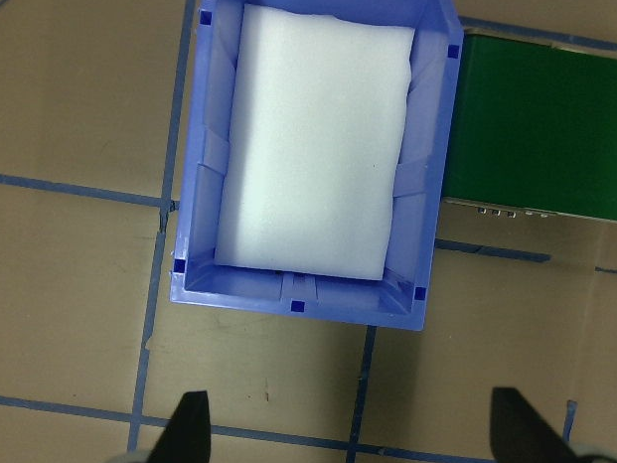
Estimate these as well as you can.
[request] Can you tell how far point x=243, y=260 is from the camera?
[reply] 45.0 centimeters
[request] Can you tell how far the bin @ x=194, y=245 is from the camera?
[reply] 36.6 centimeters
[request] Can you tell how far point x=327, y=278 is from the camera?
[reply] 46.6 centimeters
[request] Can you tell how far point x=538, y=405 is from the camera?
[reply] 50.0 centimeters
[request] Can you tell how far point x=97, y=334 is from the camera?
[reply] 49.0 centimeters
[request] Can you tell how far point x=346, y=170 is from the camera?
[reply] 45.1 centimeters
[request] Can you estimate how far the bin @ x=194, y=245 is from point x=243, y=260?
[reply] 9.0 centimeters
